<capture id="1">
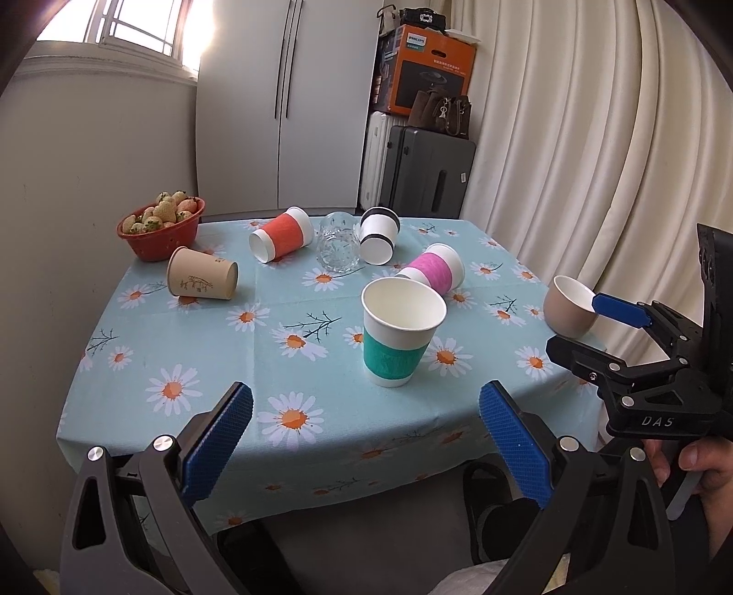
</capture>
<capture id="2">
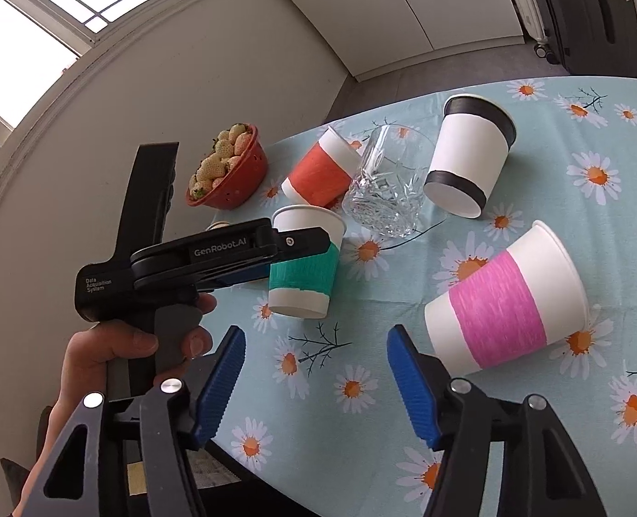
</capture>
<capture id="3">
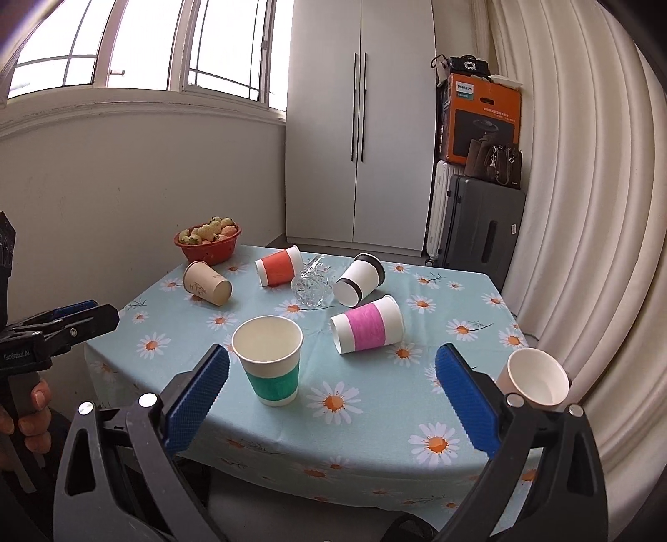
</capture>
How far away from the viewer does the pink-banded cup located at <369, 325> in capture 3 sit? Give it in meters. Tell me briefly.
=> The camera is 0.338 m from the pink-banded cup located at <369, 325> in capture 3.
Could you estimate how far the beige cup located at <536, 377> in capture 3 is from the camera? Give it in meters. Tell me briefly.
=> Around 0.236 m.
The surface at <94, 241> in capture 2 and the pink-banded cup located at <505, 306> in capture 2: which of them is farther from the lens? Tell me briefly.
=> I think the surface at <94, 241> in capture 2.
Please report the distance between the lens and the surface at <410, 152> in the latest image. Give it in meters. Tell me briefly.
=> Approximately 1.459 m.
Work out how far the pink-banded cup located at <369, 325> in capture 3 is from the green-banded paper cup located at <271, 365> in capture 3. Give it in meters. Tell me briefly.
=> Around 0.155 m, point to point.
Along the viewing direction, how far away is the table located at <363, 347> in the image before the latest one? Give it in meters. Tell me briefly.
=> It's about 0.230 m away.
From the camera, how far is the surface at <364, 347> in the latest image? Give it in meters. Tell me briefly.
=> I'd say 0.347 m.
